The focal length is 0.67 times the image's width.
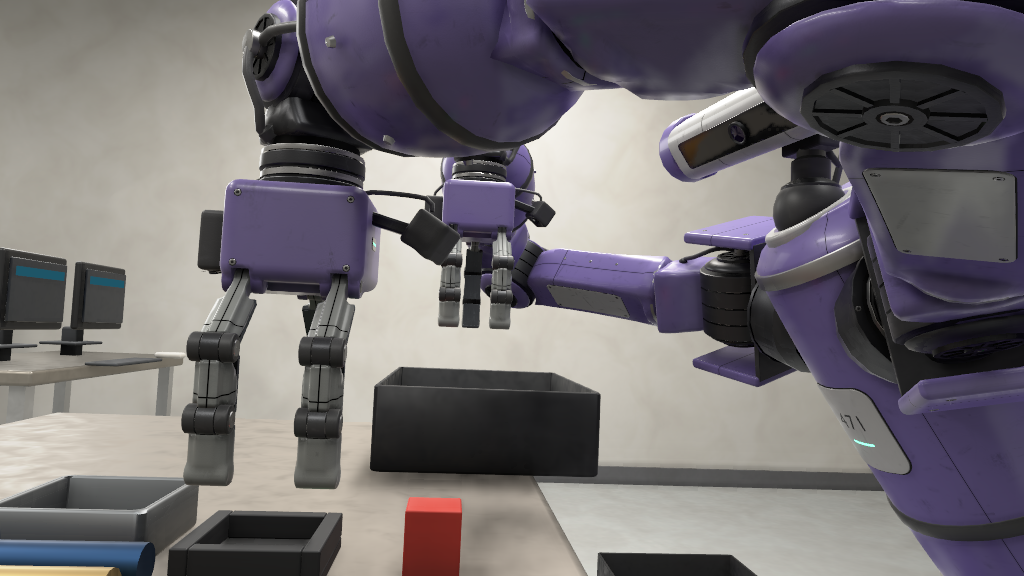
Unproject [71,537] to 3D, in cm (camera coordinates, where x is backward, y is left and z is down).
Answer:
(-60.0, 37.9, 21.5)

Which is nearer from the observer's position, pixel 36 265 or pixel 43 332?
pixel 36 265

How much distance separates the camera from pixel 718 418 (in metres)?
4.97

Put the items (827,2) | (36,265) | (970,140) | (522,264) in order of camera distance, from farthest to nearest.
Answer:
(36,265) → (522,264) → (970,140) → (827,2)

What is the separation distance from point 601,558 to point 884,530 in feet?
7.21

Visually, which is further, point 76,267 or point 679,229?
point 679,229

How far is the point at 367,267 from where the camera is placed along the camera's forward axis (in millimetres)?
413

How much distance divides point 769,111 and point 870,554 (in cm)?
357.2

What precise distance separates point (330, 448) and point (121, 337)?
4.99 m

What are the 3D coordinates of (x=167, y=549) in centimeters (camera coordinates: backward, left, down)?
(-66.1, 32.7, 24.8)

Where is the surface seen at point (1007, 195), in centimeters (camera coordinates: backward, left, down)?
(-28.8, -20.5, -3.8)

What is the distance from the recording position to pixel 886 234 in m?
0.38

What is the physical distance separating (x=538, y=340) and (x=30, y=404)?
3.01 m

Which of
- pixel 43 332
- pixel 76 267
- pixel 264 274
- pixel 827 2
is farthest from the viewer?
pixel 43 332

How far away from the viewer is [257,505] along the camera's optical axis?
32.69 inches

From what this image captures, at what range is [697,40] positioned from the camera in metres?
0.24

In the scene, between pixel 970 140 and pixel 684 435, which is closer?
pixel 970 140

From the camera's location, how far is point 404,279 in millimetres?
4836

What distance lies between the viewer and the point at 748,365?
87.5cm

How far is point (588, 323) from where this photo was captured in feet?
16.18

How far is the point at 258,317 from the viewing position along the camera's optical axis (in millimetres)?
4736

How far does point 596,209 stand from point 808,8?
15.875 feet

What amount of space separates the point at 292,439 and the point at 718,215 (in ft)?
14.08
